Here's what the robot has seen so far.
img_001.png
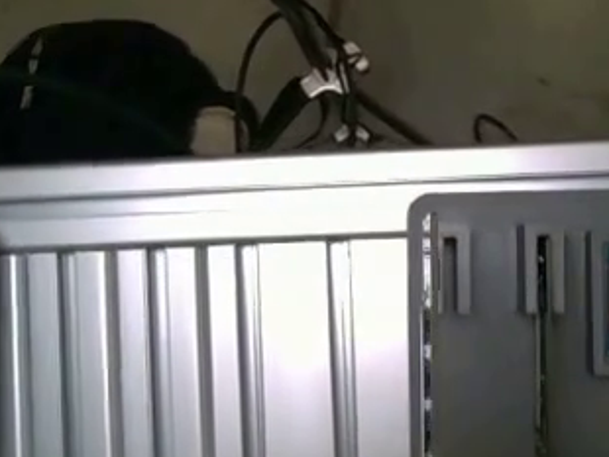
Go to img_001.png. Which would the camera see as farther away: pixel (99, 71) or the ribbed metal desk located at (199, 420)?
pixel (99, 71)

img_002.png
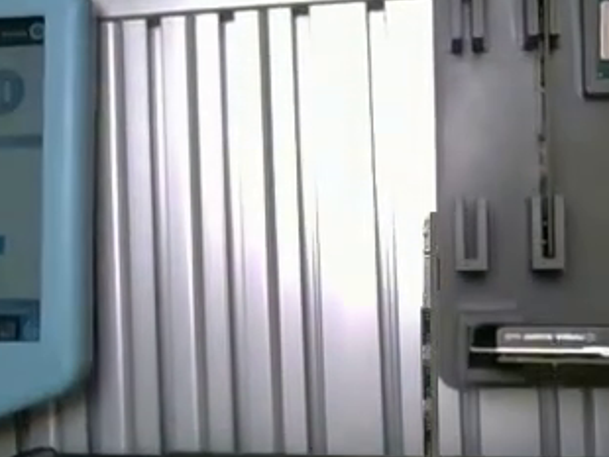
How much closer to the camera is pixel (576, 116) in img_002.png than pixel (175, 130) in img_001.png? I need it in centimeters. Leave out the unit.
71.0

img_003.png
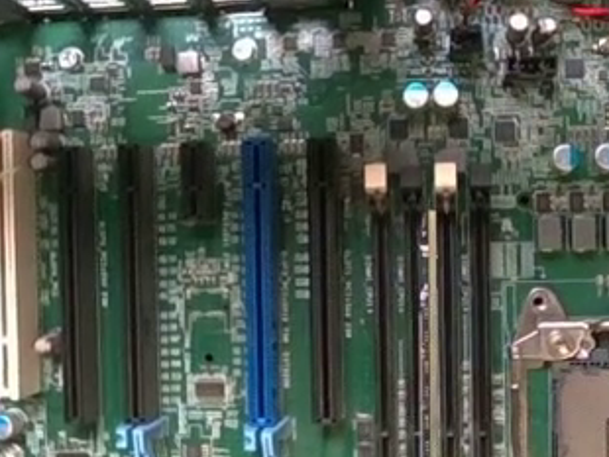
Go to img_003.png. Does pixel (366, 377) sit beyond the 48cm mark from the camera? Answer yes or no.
No.

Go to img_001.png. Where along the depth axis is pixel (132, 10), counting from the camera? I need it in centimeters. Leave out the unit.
123.9

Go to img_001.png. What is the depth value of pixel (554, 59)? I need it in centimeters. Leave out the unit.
115.4

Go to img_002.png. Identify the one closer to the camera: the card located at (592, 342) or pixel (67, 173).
card located at (592, 342)

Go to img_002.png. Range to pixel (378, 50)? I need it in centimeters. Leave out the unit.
40.4

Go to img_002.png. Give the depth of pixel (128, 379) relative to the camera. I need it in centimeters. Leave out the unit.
41.1

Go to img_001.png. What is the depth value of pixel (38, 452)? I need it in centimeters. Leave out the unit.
34.2

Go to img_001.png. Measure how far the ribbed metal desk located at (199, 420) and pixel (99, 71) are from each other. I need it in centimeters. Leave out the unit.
84.6

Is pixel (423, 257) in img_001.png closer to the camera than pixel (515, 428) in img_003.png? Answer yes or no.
No.

